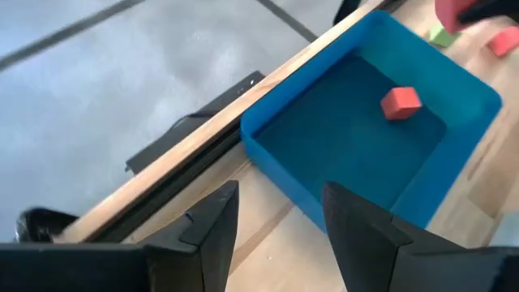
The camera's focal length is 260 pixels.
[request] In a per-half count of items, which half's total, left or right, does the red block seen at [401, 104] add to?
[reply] Right.
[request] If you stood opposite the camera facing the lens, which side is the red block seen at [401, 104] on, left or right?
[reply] Left.
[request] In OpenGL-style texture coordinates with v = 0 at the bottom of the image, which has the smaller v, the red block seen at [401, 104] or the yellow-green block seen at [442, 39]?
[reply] The red block.
